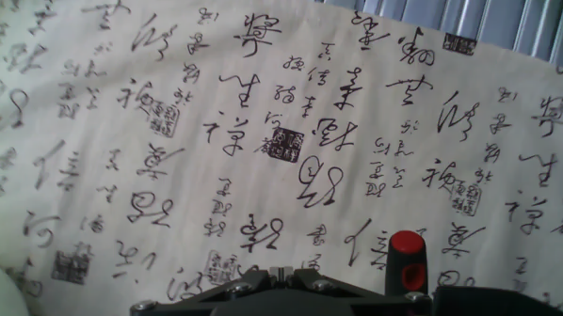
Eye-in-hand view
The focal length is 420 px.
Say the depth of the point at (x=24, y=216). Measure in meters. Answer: about 0.407 m
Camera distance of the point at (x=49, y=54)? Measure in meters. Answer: about 0.408 m
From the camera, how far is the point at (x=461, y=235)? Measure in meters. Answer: about 0.418 m
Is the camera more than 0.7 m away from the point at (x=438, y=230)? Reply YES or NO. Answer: NO
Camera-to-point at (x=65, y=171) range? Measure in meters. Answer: about 0.410 m
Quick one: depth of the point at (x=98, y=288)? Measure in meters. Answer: about 0.408 m
